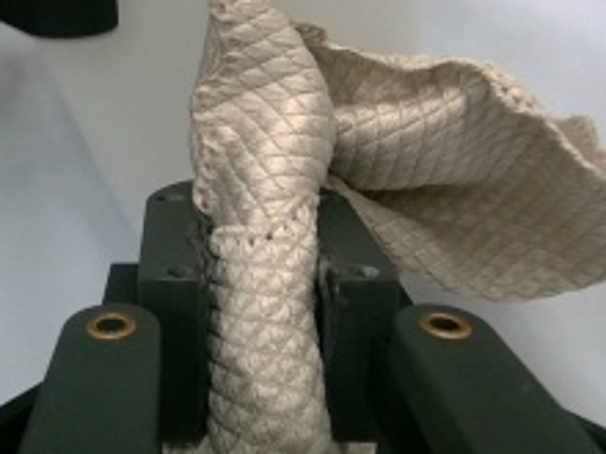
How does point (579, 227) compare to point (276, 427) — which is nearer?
point (276, 427)

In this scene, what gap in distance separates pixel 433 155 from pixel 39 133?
156 mm

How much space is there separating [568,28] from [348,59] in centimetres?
13.8

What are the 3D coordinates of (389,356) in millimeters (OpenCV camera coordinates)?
(10, 15, 76)

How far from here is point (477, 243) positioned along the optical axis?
0.378 ft

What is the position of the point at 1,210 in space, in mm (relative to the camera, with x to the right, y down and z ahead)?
(-100, -5, 185)

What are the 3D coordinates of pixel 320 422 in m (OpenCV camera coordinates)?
(0.002, 0.025, 0.079)

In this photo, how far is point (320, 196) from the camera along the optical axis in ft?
0.335

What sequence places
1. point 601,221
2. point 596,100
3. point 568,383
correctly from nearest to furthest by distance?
point 601,221 → point 568,383 → point 596,100

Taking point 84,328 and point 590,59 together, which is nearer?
point 84,328

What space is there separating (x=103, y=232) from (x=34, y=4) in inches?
3.24

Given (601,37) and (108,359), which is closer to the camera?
(108,359)

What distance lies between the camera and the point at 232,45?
0.090 m

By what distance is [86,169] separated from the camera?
19.2cm

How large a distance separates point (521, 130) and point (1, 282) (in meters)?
0.146

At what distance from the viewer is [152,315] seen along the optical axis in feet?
0.249

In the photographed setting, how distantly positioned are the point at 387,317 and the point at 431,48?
0.150m

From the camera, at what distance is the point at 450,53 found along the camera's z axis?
20.7 centimetres

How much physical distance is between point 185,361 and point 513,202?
62 millimetres

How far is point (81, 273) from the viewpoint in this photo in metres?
0.169

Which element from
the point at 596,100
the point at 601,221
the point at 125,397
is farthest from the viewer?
the point at 596,100

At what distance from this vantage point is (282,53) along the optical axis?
9.2 centimetres

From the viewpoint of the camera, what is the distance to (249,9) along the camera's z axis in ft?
0.296
